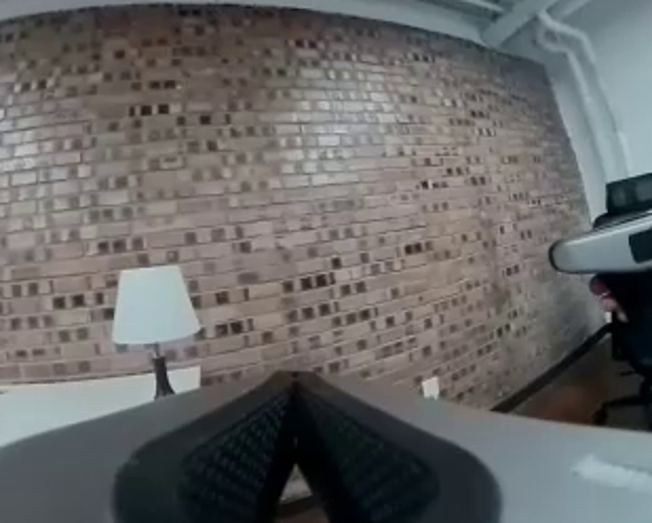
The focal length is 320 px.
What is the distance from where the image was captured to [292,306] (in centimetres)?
126.2

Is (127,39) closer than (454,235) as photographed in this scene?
Yes

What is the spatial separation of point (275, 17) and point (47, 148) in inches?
48.62

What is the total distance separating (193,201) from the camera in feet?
3.703

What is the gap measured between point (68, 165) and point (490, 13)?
2.930 metres

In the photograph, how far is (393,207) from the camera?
4.867 ft

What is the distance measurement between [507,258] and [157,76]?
2.065 meters

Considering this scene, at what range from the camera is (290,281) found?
1265 millimetres

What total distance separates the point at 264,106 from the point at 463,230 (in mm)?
1194

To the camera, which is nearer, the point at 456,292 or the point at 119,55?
the point at 119,55

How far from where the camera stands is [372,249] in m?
1.422

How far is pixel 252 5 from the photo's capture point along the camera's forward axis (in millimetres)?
1264

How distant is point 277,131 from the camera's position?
1.278 meters

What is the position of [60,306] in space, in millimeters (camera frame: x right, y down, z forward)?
(-939, 192, 921)

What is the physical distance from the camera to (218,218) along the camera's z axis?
1.165 metres

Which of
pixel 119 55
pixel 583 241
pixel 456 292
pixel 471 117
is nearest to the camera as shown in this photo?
pixel 583 241

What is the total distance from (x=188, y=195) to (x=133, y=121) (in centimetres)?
38.7

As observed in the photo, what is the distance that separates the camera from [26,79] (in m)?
0.851

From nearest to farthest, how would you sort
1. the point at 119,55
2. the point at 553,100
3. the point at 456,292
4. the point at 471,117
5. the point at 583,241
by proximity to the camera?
the point at 583,241, the point at 119,55, the point at 456,292, the point at 471,117, the point at 553,100

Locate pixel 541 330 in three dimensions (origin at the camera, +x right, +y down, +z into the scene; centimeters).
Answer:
(139.0, 47.0, 189.5)

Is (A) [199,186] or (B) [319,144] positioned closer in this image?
(A) [199,186]

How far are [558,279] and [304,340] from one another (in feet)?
6.112

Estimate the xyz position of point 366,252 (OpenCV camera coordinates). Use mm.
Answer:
(178, -40, 1408)
